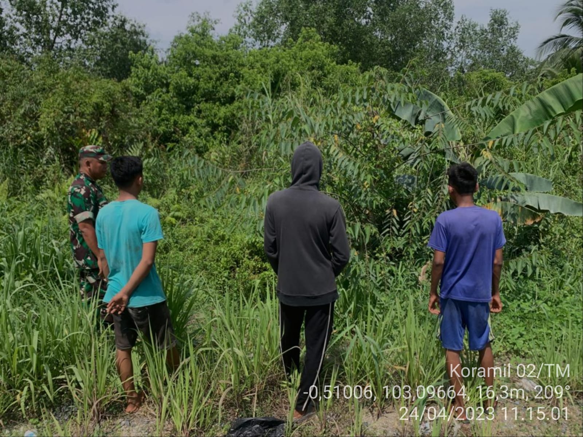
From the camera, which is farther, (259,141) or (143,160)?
(143,160)

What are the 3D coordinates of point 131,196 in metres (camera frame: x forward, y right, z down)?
(3.08, -1.02, -0.14)

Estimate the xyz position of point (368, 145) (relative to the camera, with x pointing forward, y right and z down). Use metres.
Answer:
(5.09, 0.82, -0.77)

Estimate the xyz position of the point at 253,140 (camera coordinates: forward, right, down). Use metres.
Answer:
(5.10, -0.41, -0.82)

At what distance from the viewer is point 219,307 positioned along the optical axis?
3641 mm

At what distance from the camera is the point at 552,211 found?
17.3ft

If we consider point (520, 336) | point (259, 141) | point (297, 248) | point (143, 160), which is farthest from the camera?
point (143, 160)

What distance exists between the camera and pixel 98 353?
10.1 ft

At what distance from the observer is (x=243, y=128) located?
1036 cm

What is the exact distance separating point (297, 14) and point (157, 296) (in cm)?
2447

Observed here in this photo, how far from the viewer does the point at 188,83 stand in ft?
38.1

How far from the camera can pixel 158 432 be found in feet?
9.26

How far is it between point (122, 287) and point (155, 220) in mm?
484

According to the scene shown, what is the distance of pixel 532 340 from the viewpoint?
392 centimetres

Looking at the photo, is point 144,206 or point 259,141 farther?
point 259,141

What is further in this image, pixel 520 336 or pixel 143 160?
pixel 143 160

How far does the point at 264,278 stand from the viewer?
5281 mm

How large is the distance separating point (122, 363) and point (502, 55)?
34634mm

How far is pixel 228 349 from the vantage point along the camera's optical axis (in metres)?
3.23

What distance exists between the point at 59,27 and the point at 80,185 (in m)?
26.7

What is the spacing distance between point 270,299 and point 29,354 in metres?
2.22

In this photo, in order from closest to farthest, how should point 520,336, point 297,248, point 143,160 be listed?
1. point 297,248
2. point 520,336
3. point 143,160

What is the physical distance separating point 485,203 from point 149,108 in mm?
8510
